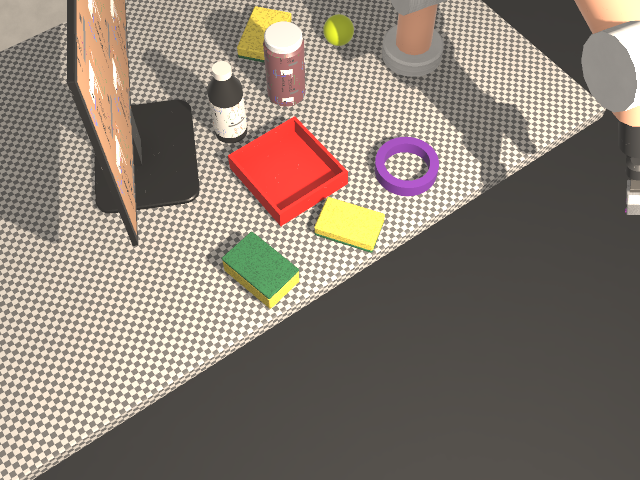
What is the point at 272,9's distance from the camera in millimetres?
1503

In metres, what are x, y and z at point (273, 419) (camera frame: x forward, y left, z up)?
(2.030, 0.118, -0.457)

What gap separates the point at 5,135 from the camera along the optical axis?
1.384 m

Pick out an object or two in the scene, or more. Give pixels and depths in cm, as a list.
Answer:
- sponge [261, 269]: 120.2 cm
- jar [284, 63]: 131.6 cm

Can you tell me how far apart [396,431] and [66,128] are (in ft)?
3.665

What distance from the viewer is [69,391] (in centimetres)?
114.5

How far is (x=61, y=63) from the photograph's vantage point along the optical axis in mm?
1470

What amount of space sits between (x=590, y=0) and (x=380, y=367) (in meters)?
1.408

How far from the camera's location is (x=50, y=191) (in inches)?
52.11

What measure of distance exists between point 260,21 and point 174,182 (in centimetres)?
37.7

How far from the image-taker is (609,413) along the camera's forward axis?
2035 millimetres

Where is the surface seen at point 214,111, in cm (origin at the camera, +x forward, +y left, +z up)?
(131.2, 17.3, 21.1)

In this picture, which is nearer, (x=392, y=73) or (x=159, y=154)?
(x=159, y=154)

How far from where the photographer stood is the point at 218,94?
1.275 m

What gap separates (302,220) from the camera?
4.242ft

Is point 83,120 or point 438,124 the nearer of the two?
point 83,120

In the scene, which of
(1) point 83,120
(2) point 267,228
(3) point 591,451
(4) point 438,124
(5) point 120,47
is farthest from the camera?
(3) point 591,451

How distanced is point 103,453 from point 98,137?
1.289 meters
